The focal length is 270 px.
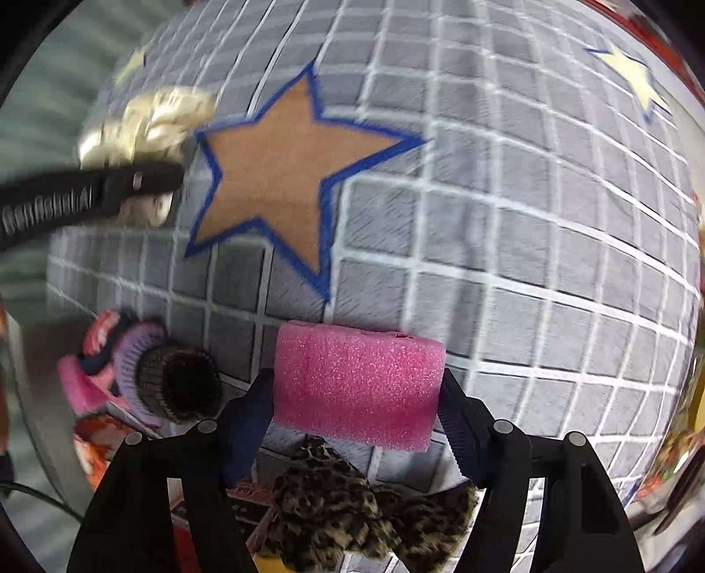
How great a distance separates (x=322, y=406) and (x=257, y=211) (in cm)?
9.9

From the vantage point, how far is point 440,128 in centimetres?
11.1

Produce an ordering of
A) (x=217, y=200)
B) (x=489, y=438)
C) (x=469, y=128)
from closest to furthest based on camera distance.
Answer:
(x=489, y=438), (x=469, y=128), (x=217, y=200)

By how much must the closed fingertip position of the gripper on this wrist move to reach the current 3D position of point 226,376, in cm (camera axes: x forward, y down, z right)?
(0.6, 0.6, -7.3)

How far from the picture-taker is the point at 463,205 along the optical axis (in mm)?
112

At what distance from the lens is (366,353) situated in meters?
0.101

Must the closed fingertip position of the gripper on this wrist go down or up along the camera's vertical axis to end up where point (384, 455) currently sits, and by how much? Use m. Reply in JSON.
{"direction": "down", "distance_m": 0.042}

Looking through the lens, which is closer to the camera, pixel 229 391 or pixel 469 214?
pixel 469 214

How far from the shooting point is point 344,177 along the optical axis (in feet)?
0.393

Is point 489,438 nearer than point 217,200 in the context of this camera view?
Yes

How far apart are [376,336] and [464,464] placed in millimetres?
57

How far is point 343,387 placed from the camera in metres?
0.101

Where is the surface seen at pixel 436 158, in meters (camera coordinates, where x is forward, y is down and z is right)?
(0.112, -0.067, 0.039)

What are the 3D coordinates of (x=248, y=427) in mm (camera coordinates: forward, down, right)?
(77, 42, -35)

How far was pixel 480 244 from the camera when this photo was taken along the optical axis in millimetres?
111

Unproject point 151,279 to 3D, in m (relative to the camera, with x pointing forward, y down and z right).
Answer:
(0.143, -0.014, -0.135)

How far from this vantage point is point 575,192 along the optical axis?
0.327 feet

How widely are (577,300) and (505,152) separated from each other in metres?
0.083

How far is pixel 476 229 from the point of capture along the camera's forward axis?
4.38 inches

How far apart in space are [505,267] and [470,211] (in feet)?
0.099

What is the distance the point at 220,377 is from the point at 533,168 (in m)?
0.202

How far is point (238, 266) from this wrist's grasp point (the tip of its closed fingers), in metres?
0.082

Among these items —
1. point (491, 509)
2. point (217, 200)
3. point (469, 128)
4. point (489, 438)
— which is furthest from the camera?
point (217, 200)

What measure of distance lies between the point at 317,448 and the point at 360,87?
0.642ft

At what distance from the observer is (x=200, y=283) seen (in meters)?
0.136

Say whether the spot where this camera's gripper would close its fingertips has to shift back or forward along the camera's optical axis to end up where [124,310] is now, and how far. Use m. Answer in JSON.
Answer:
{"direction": "forward", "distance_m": 0.021}

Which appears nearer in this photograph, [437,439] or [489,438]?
[489,438]
